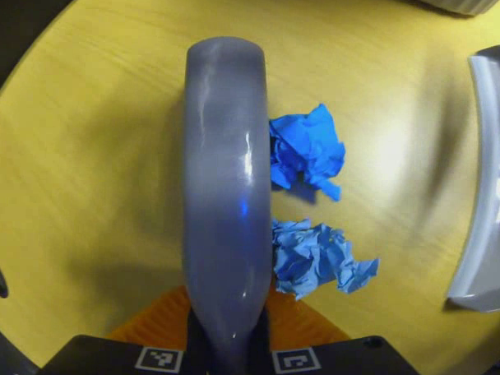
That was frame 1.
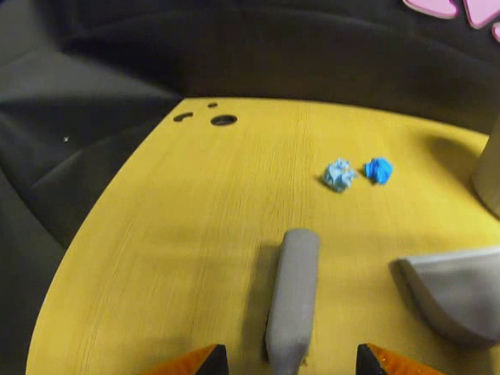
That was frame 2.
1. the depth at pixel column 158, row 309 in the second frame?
About 228 mm
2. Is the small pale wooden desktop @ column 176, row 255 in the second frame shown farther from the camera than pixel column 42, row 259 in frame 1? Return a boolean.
True
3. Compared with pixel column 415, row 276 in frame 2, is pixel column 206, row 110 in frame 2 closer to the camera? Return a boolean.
False
